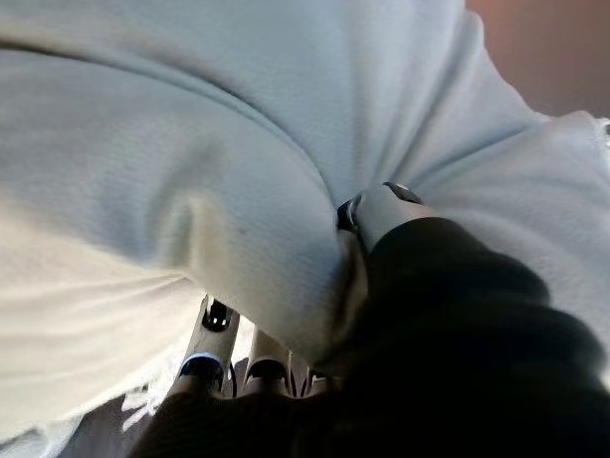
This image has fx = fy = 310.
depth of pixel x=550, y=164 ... 99 mm.
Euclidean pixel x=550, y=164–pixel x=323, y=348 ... 93 mm.
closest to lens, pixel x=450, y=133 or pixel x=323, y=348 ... Pixel x=323, y=348.
